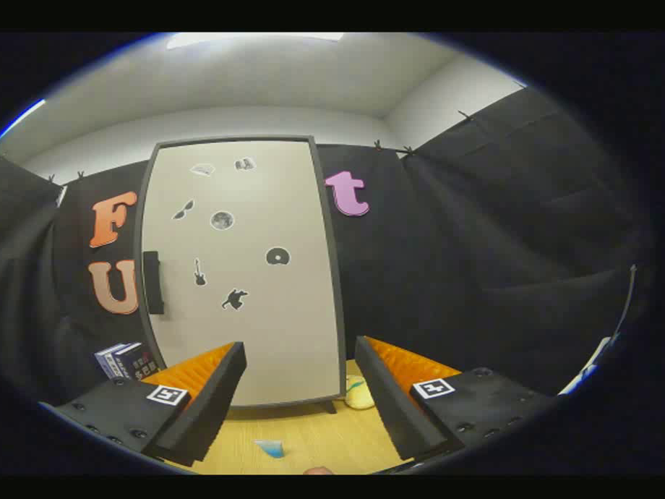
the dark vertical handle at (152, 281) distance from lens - 326 millimeters.
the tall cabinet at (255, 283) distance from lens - 423 millimeters.
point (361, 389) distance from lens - 553 millimeters.
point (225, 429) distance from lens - 423 millimeters.
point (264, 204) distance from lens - 456 millimeters.
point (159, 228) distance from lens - 369 millimeters.
